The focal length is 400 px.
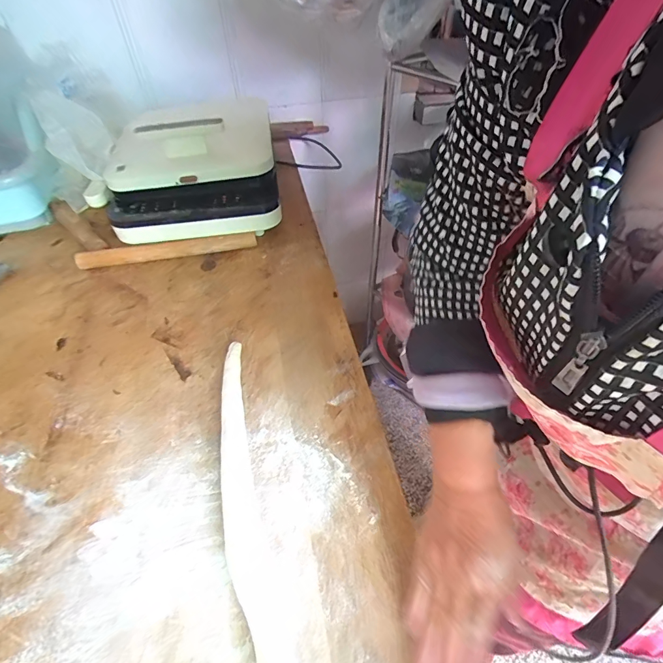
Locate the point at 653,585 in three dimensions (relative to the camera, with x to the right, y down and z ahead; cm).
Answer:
(29.0, 22.9, 35.8)

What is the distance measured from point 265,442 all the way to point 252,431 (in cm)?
2.3

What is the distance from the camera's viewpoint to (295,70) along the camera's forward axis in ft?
3.163

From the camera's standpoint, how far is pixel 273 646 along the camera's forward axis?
0.339 m

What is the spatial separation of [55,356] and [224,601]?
0.410 meters

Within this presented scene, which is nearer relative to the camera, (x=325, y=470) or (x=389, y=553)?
(x=389, y=553)

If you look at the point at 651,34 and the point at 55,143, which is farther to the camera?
the point at 55,143

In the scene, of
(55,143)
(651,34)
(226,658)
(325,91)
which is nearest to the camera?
(651,34)

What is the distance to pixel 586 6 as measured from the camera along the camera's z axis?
0.524 ft

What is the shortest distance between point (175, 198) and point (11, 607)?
0.564 m

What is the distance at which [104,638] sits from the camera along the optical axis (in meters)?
0.347

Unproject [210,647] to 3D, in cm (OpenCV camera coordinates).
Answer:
(-10.4, 27.0, 34.1)

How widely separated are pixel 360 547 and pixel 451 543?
0.089 meters

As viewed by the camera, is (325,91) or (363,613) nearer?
(363,613)

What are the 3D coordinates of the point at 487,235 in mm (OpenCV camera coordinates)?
(116, -72, 296)

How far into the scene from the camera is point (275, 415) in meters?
0.485

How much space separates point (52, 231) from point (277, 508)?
70.4cm

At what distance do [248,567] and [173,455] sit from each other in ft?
0.506

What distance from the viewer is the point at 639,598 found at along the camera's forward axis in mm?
374

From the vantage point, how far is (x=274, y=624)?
0.349 m

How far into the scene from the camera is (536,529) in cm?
56.0

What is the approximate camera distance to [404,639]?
1.093ft

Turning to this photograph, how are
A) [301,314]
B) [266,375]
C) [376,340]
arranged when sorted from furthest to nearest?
[376,340]
[301,314]
[266,375]
